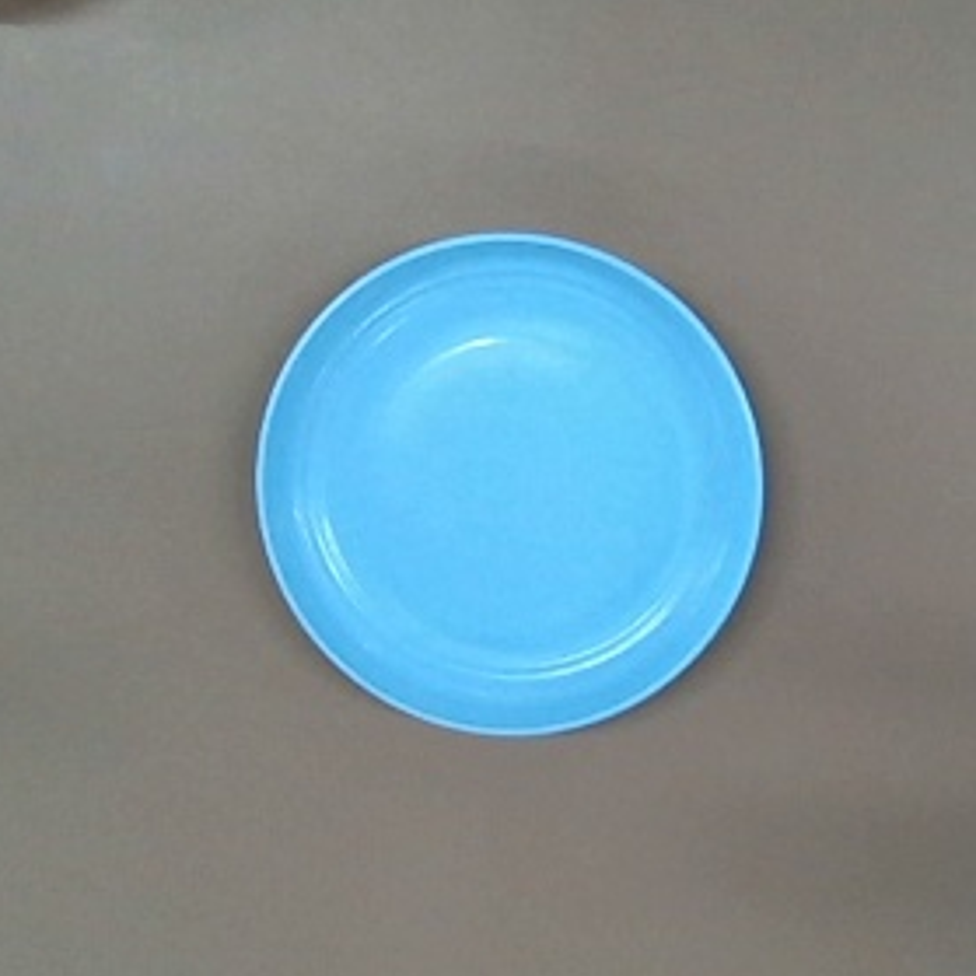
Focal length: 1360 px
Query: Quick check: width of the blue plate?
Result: about 19.9 cm
